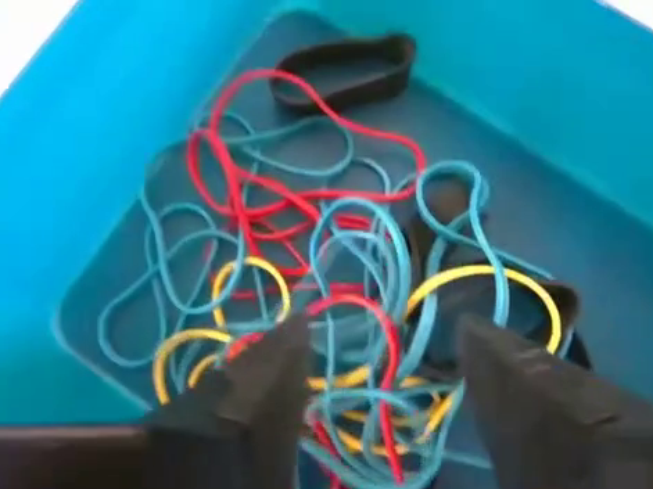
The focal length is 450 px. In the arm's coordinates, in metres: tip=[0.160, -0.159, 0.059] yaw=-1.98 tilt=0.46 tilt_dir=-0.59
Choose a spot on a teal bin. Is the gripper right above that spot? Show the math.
Teal bin: pixel (625, 143)
Going straight down, the gripper lands at: (367, 324)
Gap right in the image ≈ 0.087 m
Gap up in the image ≈ 0.060 m
Image right, in the arm's axes = (cos(yaw), sin(yaw)) = (cos(-1.98), sin(-1.98)) = (-0.398, -0.917)
Image up, in the arm's axes = (-sin(yaw), cos(yaw)) = (0.917, -0.398)
Move = gap right × image right + gap up × image up = 0.087 × (-0.398, -0.917) + 0.060 × (0.917, -0.398) = (0.020, -0.104) m
Goal = tip + move = (0.160, -0.159) + (0.020, -0.104) = (0.180, -0.263) m
Length of the move = √(0.020² + (-0.104)²) = 0.106 m
Lined up (within 0.02 m)? 0.106 ≥ 0.02, so no
